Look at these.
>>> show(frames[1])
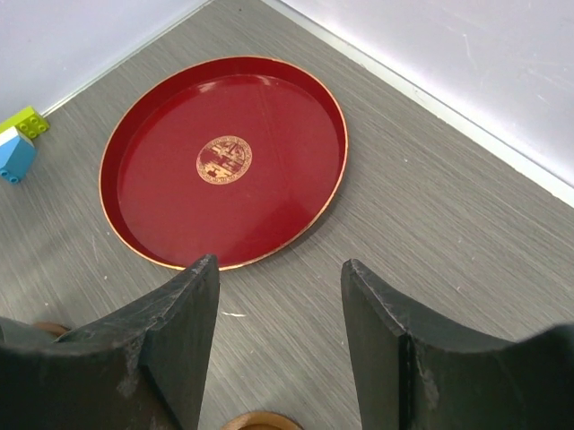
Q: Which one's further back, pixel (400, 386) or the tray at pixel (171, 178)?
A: The tray at pixel (171, 178)
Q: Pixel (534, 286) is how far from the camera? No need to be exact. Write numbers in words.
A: Thirty-six centimetres
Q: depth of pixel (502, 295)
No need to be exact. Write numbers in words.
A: Thirty-seven centimetres
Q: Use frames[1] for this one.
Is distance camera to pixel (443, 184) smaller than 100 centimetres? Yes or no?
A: Yes
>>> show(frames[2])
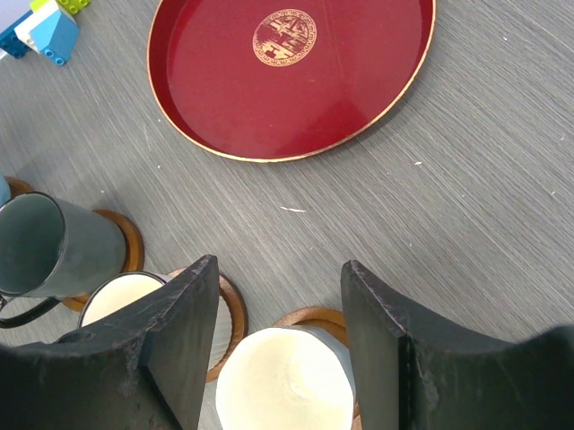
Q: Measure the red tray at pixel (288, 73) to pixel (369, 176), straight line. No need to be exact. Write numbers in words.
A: Fourteen centimetres
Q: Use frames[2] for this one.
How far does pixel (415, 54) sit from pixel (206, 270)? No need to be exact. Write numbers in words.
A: Thirty-four centimetres
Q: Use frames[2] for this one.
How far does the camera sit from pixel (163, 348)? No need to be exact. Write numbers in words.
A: Eight centimetres
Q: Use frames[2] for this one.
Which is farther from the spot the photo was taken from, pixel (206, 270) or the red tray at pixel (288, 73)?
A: The red tray at pixel (288, 73)
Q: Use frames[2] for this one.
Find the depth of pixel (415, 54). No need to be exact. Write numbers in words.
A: Thirty-seven centimetres
